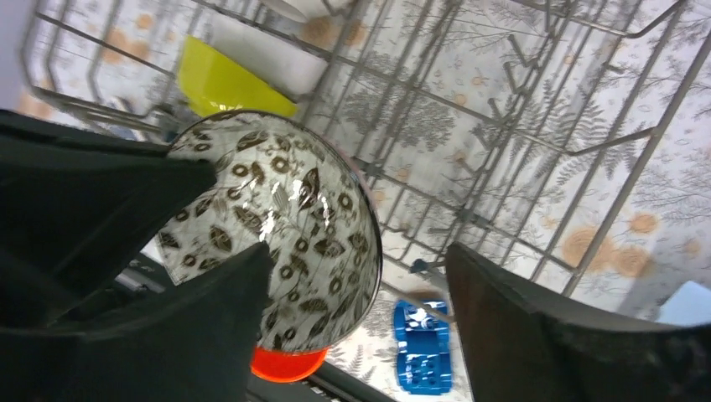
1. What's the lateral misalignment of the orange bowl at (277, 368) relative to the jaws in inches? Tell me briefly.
Estimate: 3.3 inches to the left.
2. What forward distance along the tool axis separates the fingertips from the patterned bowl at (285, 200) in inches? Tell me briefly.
Roughly 2.0 inches.
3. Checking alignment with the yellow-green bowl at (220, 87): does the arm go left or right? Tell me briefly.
Easy: left.
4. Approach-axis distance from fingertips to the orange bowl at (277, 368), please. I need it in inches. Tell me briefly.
Roughly 1.1 inches.
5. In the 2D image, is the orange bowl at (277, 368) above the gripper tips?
No.
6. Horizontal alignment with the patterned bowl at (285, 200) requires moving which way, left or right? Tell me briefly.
Easy: left.
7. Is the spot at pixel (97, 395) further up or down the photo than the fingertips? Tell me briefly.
In the photo, the spot at pixel (97, 395) appears further down.
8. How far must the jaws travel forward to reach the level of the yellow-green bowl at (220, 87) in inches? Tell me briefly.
Something like 7.0 inches.
